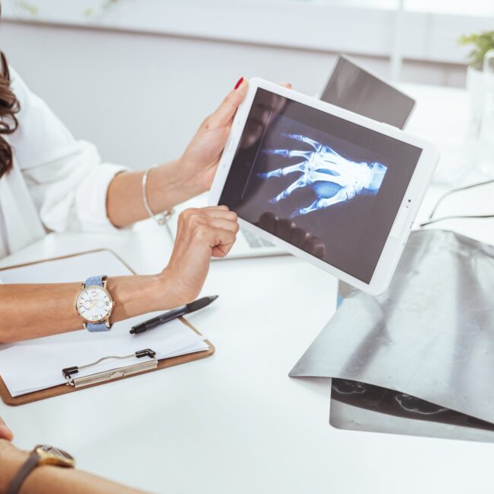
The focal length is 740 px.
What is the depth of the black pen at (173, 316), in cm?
101.5
